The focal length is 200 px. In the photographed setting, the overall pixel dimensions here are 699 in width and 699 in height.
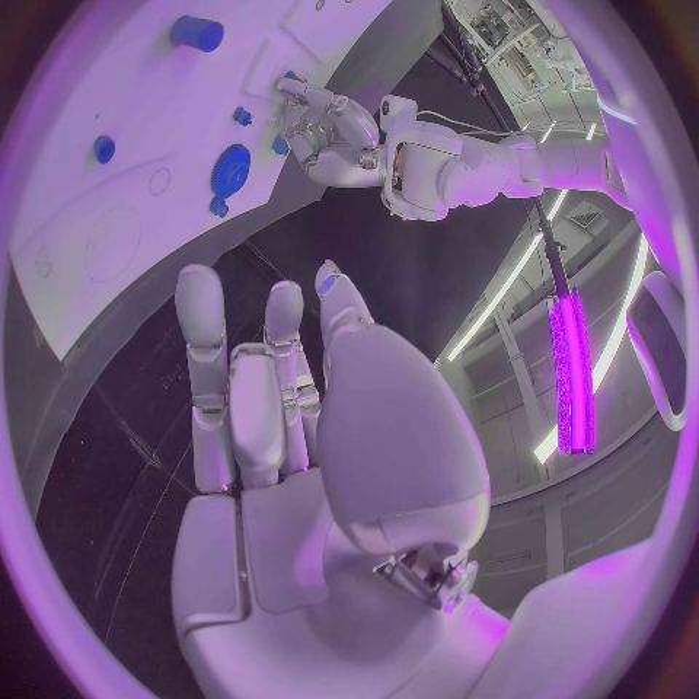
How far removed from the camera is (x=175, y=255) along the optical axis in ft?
0.631

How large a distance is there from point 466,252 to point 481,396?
2.166 metres

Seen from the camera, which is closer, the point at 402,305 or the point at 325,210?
the point at 325,210

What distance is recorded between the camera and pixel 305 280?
3.148 feet

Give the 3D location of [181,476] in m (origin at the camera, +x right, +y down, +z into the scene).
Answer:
(-0.550, 0.350, 0.479)

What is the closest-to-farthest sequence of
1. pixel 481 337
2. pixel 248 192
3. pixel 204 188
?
pixel 204 188 → pixel 248 192 → pixel 481 337

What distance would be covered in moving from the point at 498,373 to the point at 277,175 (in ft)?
10.119

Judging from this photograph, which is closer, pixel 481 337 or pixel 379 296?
pixel 379 296

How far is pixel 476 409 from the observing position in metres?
2.447

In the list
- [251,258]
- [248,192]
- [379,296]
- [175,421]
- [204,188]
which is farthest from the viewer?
[379,296]

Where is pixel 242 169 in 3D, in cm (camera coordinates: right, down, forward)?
(-12.4, -17.8, 18.6)

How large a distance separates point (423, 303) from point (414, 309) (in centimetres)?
6.3

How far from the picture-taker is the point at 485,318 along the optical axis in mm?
2018

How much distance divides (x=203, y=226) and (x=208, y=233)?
1.22 inches

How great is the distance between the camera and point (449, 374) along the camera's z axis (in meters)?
2.265

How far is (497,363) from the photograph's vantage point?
90.04 inches

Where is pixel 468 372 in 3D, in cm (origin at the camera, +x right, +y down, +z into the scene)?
(190.7, 28.5, 262.2)

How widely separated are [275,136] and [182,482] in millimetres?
804

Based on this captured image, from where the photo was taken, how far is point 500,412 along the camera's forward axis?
7.075ft

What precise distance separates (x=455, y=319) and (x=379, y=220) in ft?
2.393

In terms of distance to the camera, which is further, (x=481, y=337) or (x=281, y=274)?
(x=481, y=337)

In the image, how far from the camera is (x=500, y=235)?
3.083ft

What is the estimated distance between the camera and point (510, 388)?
2.076m
